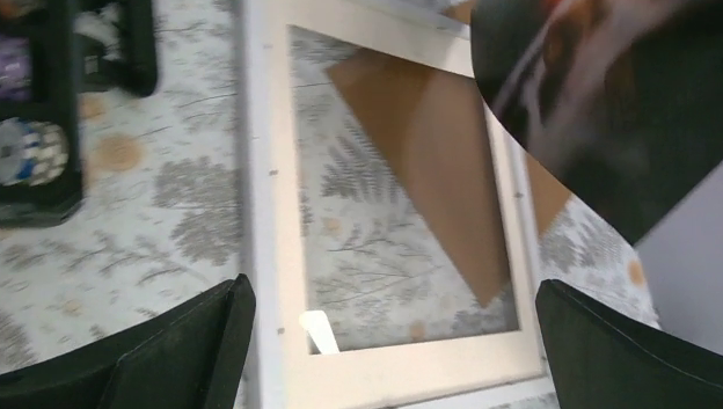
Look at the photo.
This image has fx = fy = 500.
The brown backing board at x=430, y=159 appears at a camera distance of 0.553 m.
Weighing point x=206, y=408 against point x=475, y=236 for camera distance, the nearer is point x=206, y=408.
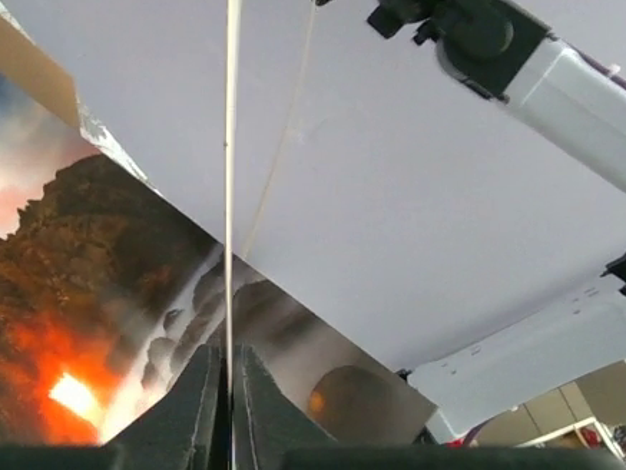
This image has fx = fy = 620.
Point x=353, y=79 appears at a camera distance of 0.721 m.
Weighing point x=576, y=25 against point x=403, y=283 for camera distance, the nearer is point x=576, y=25.
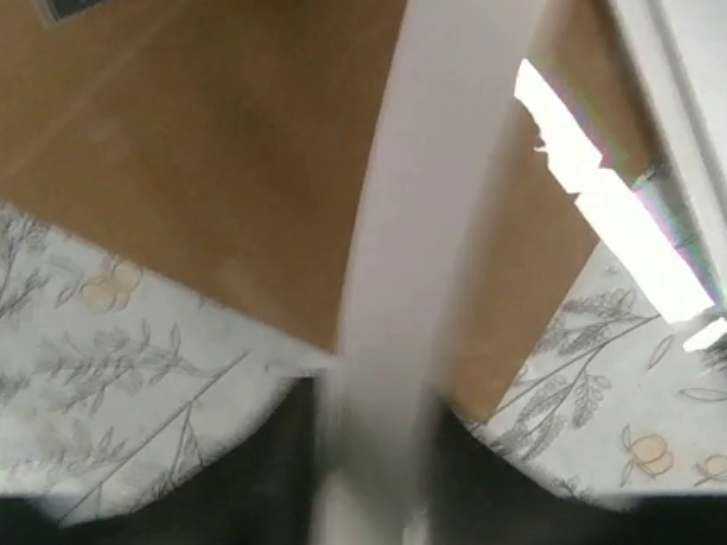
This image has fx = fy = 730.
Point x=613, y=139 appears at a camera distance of 0.176 m.
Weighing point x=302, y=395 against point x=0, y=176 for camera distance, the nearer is point x=302, y=395.
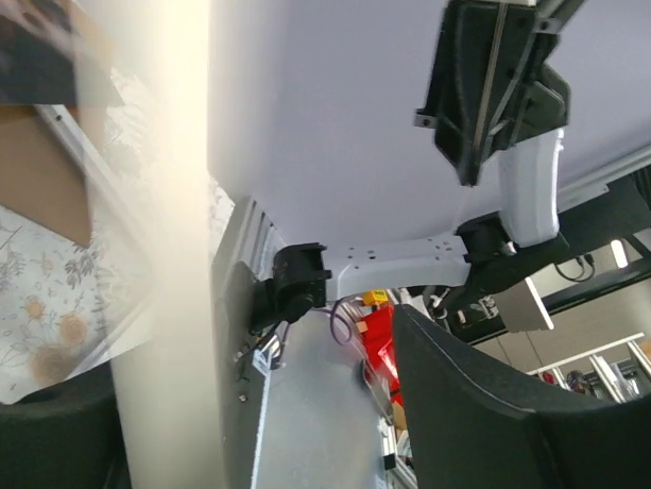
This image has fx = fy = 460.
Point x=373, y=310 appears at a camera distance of 1.229 m.
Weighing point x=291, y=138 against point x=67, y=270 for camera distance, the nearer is point x=67, y=270.
